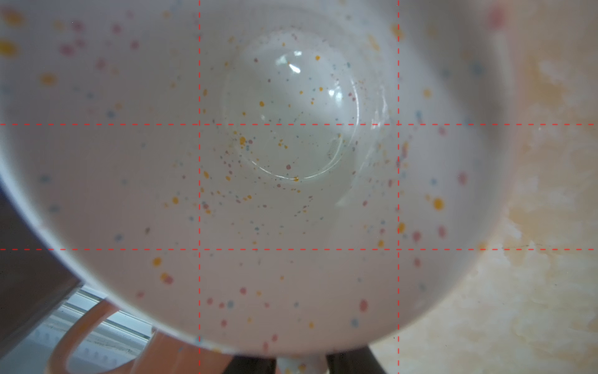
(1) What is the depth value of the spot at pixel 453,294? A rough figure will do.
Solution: approximately 17 centimeters
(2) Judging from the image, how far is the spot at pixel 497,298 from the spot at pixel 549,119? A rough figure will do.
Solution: approximately 13 centimeters
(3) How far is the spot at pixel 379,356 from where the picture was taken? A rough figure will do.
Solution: approximately 21 centimeters
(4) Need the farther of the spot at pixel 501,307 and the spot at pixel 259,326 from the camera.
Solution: the spot at pixel 501,307
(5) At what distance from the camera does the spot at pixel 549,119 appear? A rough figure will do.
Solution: approximately 12 centimeters
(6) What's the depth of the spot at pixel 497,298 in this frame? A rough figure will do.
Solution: approximately 17 centimeters
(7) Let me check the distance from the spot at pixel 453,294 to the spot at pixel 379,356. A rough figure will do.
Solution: approximately 10 centimeters
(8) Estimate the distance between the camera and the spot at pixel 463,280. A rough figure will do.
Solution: approximately 16 centimeters
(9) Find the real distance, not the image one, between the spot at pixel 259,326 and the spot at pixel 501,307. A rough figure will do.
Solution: approximately 22 centimeters
